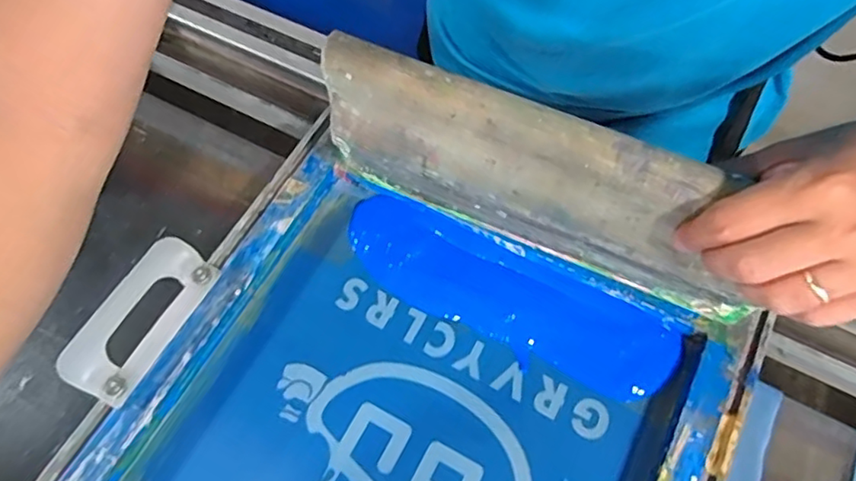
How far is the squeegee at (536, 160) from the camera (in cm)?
36.9
